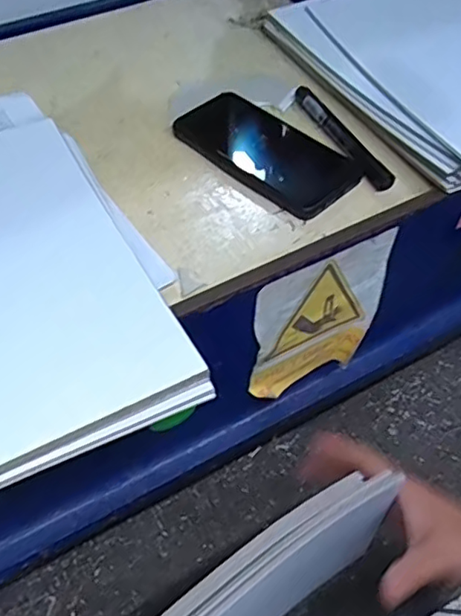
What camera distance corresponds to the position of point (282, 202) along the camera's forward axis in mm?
461

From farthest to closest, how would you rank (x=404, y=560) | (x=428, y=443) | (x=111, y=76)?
(x=428, y=443), (x=111, y=76), (x=404, y=560)

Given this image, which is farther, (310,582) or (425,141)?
(310,582)

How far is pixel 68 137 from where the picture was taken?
19.94 inches

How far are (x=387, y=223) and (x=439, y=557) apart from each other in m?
0.255

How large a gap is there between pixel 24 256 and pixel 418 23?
1.904ft

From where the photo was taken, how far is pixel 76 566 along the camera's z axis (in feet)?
1.979

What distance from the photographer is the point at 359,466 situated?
19.85 inches

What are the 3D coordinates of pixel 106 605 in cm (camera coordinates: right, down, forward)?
(-12.2, 29.2, 58.3)

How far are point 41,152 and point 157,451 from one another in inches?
10.80

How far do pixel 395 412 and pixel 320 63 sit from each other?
400 mm

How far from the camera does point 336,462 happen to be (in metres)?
0.511

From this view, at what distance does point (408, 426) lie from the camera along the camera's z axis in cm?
69.3

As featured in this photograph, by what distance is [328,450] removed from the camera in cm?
51.1

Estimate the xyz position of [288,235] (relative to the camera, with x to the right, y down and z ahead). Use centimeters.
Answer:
(4.4, -5.5, 44.7)

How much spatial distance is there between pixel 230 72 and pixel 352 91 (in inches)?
5.08

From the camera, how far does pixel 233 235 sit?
445mm

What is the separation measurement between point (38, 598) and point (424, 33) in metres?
0.776

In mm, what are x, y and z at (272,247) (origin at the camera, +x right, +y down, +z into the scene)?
(31, -45, 437)

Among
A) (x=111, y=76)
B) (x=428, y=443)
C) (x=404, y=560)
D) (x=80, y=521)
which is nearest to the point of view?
(x=404, y=560)

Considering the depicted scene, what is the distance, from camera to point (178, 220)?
45.4cm

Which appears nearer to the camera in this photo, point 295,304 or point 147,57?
point 295,304

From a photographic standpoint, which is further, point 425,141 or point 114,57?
point 114,57
